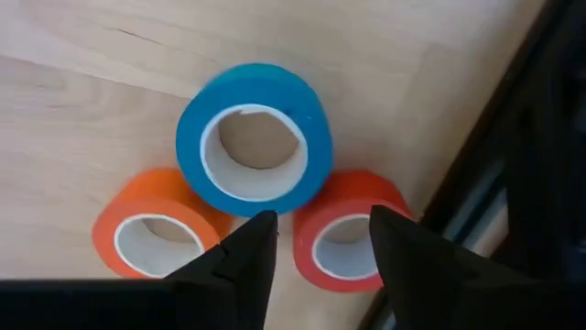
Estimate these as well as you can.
**To keep clear of the orange roll near (141, 256), which way should the gripper head, left or right, from the camera's view?**
right

**The orange roll near (141, 256) would vanish from the frame earliest under a pan in which direction, right or left?**
right

**After mirroring the image top-to-bottom, which would appear higher, the red roll near (336, 265) or the blue roll near (257, 87)?**
the red roll

**If the two were slid sideways, each keeping its distance from the camera, until they overlapped in the picture, which of the red roll near (336, 265) or the blue roll near (257, 87) would be partly hidden?**
the red roll

